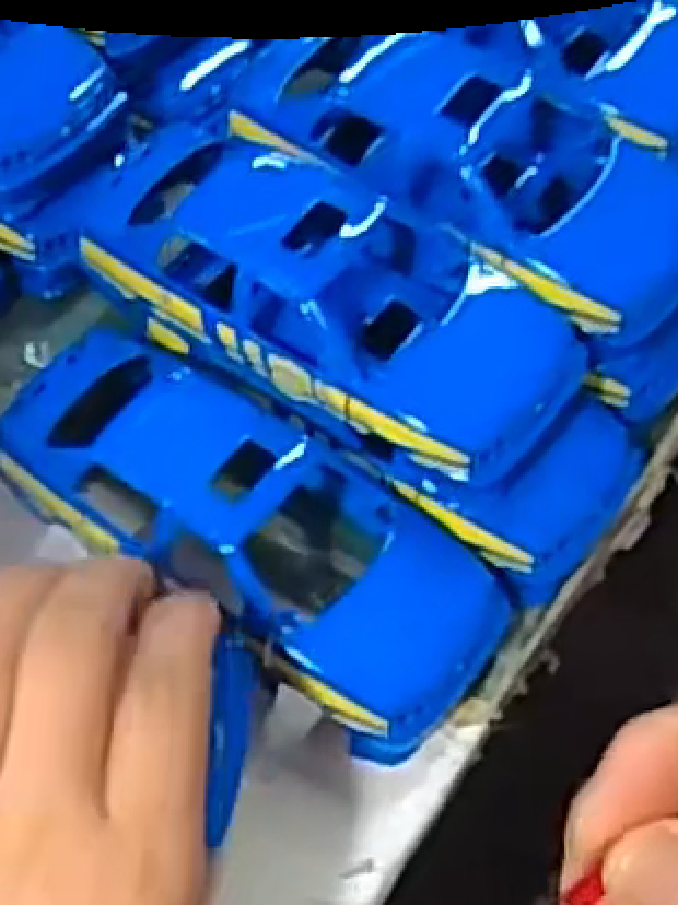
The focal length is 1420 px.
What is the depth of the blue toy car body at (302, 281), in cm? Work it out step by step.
Edges: (116, 165), (548, 431)
Actual size ≈ 12.5 cm
Size in the image = sqrt((548 - 116)^2 + (431 - 165)^2) = 507 px
Depth = focal length * actual size / size in the image = 1420 * 12.5 / 507 = 35.0 cm
